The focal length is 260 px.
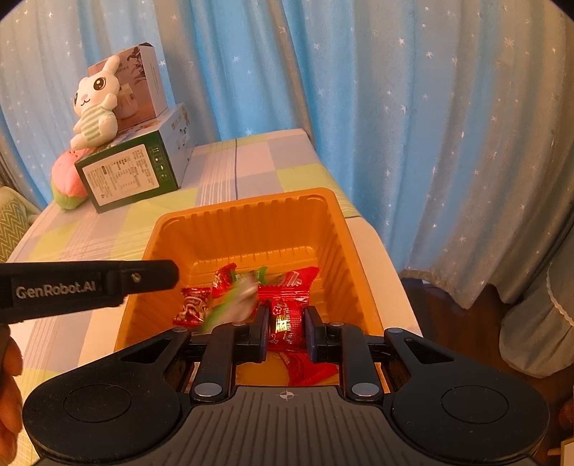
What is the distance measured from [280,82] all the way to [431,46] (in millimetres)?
418

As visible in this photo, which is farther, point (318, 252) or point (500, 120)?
point (500, 120)

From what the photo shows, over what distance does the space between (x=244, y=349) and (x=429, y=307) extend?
121.0 cm

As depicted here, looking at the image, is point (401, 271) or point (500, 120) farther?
point (401, 271)

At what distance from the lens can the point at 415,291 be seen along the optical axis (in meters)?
1.135

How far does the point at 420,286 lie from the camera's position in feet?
3.787

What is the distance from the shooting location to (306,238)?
0.332m

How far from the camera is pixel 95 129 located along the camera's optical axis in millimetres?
387

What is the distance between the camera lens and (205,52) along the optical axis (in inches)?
21.35

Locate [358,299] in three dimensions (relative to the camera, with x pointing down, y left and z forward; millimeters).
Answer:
(40, -56, 198)

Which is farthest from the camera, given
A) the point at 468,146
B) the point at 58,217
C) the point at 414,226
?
the point at 414,226

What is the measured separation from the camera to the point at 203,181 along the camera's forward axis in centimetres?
49.9

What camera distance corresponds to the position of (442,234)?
92.1cm

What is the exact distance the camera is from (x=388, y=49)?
1.590ft

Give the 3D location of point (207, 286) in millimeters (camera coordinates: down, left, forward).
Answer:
(45, 92, 309)

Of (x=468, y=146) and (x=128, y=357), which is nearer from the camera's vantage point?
(x=128, y=357)

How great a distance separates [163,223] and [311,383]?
9.58 inches

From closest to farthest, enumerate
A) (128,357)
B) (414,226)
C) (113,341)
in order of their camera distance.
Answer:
(128,357)
(113,341)
(414,226)

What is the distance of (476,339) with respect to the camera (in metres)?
0.914

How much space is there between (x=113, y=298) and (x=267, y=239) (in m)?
0.244

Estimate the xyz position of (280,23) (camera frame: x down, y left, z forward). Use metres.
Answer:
(-0.506, 0.012, 0.448)

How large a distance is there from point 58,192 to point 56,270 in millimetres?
635

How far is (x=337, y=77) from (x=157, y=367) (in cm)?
73.9
